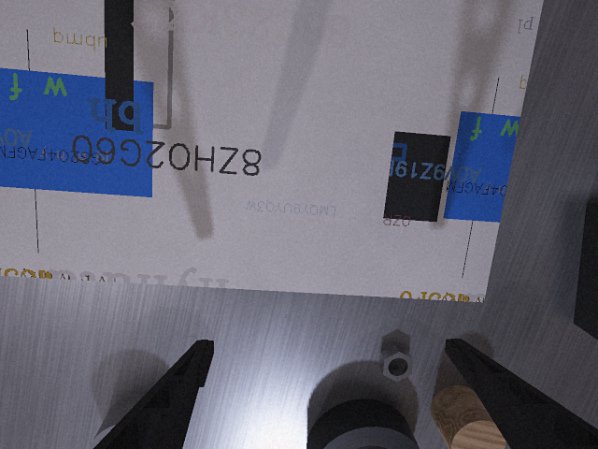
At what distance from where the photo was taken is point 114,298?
0.189 metres

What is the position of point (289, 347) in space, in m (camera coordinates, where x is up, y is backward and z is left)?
(-0.054, -0.201, 0.004)

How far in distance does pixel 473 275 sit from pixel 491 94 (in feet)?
0.248

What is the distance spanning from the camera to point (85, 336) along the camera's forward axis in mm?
193

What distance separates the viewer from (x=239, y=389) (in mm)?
204

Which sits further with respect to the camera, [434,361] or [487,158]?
[434,361]

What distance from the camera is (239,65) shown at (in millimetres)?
171

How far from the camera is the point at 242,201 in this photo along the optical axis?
0.183 meters

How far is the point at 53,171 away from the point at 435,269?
16.0 centimetres

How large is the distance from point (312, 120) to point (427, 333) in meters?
0.107

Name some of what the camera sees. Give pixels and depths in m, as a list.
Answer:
- cylinder (464,420): 0.190 m
- nut (399,369): 0.204 m

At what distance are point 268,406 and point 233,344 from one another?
0.035 m

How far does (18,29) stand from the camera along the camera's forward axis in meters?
0.162

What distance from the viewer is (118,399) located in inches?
7.91

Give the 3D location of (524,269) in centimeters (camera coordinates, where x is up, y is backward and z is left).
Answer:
(-2.0, -20.0, -9.9)

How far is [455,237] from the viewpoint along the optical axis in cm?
19.3

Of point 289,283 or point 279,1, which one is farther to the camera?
point 289,283
